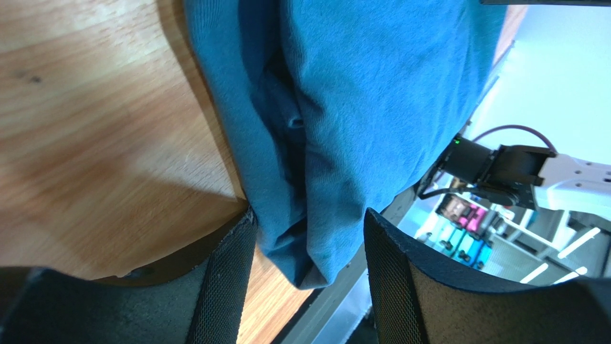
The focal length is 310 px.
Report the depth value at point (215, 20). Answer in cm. It's about 8.3cm away.
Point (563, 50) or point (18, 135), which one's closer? The closer one is point (18, 135).
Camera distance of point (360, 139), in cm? Close to 12.9cm.
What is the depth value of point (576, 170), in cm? About 38.4cm.
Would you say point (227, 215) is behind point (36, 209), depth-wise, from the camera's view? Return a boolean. True
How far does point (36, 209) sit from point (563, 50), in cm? Approximately 78.4cm.
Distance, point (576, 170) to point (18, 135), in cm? approx 50.9cm
